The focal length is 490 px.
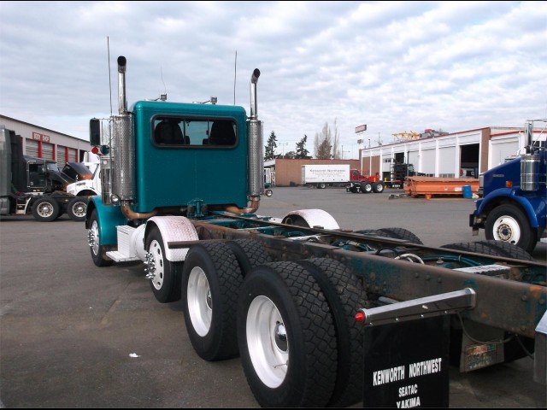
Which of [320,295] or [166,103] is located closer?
[320,295]

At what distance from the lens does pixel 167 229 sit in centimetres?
562

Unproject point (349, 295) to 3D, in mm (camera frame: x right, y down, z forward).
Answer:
(488, 575, 3135)

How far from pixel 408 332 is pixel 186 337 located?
290 centimetres

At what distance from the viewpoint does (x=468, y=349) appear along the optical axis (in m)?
3.06

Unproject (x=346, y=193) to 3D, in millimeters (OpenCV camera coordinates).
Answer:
(6603, -1043, 44438)

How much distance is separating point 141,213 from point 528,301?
5.71 m

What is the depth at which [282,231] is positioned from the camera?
5.84 metres

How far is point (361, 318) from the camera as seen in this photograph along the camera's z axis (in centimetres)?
251

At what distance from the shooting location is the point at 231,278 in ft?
13.6

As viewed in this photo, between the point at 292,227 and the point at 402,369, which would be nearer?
the point at 402,369

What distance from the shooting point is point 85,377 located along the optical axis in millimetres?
3910

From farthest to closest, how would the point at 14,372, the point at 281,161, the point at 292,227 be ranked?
the point at 281,161
the point at 292,227
the point at 14,372

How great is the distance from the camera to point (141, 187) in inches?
279

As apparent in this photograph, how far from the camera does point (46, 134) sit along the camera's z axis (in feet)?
143

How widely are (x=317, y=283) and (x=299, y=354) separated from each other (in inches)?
19.6

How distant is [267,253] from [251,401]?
1470mm

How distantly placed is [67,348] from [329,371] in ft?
9.37

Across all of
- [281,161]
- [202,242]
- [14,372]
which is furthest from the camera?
[281,161]

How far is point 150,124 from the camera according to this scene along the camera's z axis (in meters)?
7.03

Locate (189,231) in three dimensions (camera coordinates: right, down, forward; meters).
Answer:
(-0.98, 0.31, 5.71)

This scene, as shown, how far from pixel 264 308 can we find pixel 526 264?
1.96m
